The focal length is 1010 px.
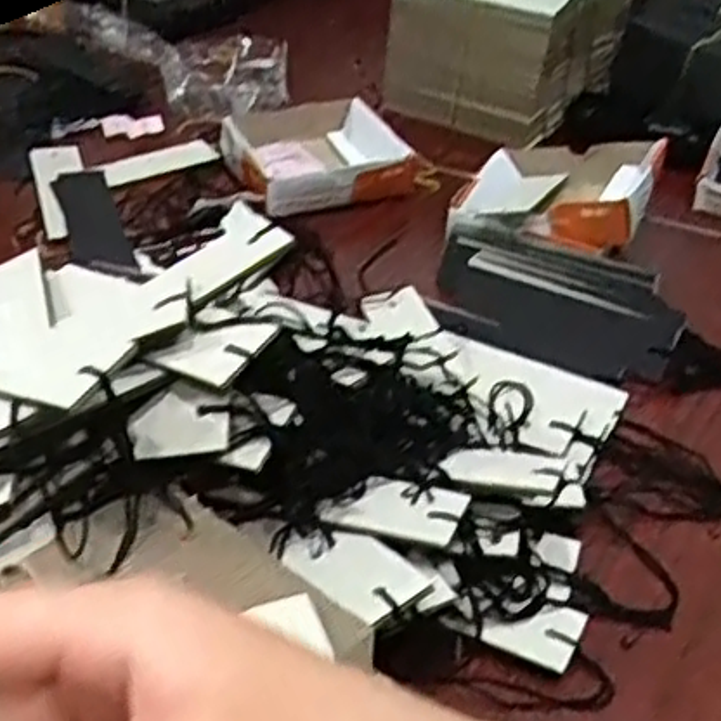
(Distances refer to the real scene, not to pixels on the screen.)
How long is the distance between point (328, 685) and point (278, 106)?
26.34 inches

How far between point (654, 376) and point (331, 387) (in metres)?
0.230

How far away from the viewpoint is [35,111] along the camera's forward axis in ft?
2.615

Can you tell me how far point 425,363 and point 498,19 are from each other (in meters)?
0.411

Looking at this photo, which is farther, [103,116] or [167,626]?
[103,116]

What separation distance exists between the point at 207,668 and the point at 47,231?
505mm

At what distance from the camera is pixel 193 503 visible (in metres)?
0.372

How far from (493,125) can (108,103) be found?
1.017 ft

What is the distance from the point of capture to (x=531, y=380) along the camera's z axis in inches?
21.17

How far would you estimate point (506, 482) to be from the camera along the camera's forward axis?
40.4cm

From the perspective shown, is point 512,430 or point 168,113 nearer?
point 512,430

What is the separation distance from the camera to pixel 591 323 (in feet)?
1.921

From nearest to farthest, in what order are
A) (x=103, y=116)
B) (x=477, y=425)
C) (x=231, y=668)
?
(x=231, y=668), (x=477, y=425), (x=103, y=116)

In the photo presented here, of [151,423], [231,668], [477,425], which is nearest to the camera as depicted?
[231,668]

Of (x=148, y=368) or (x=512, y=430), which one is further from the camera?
(x=512, y=430)

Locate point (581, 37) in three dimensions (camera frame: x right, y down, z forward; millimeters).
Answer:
(186, -272, 859)

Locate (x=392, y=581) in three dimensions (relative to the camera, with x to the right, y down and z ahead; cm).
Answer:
(1.1, 7.9, 36.2)

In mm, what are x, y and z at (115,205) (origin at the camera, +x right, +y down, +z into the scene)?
(-161, -102, 668)

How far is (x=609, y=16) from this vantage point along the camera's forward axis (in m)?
0.874

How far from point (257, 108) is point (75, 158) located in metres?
0.162

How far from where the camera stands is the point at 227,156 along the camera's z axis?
0.745 meters

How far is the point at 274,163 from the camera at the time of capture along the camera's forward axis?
2.528ft

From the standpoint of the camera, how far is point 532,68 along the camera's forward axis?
77.8cm
